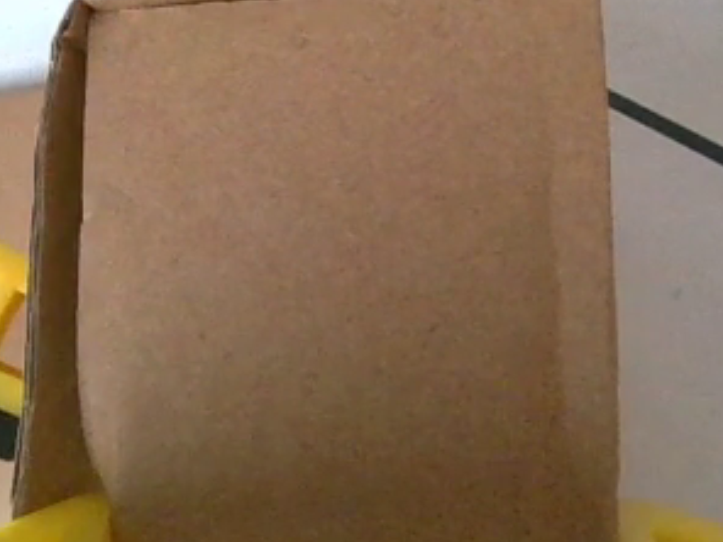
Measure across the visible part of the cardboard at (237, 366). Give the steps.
Actual size ≈ 5.2 cm
Edge pixels: (33, 373), (614, 354)
Size in pixels = √((614 - 33)² + (373 - 354)²) = 581 px
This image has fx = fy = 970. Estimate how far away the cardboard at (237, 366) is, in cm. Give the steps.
Depth = focal length · actual size / size in pixels = 970 · 5.2 / 581 = 8.7 cm
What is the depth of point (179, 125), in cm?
8.8
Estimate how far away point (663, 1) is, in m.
0.234
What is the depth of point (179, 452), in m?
0.085
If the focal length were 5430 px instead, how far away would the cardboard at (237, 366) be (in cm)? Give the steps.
Depth = focal length · actual size / size in pixels = 5430 · 5.2 / 581 = 48.6 cm
